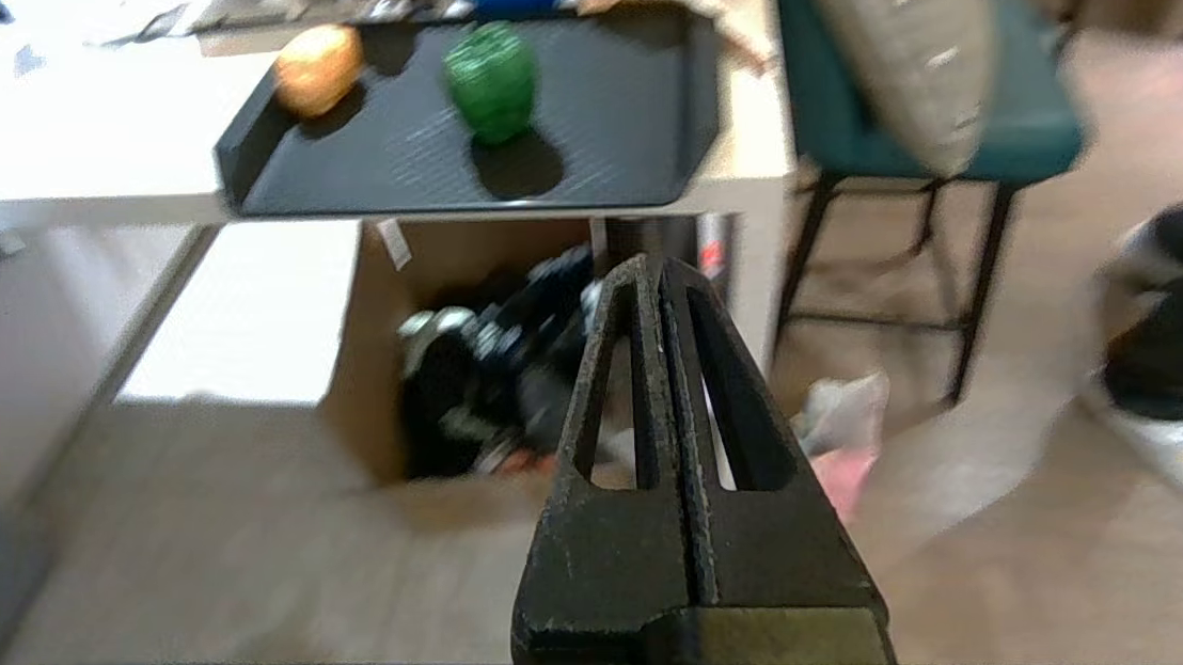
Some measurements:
**Question:** Would a 9 centimeters slot accommodate the green bell pepper widthwise?
A) Yes
B) No
**Answer:** A) Yes

**Question:** From the camera's point of view, is the open cardboard box or the green bell pepper farther away?
A) the open cardboard box
B) the green bell pepper
**Answer:** A) the open cardboard box

**Question:** Estimate depth: the black tray.
A) 113.2 centimeters
B) 55.5 centimeters
**Answer:** B) 55.5 centimeters

**Question:** please estimate depth for the tan potato
A) 61.7 centimeters
B) 43.3 centimeters
C) 30.4 centimeters
**Answer:** A) 61.7 centimeters

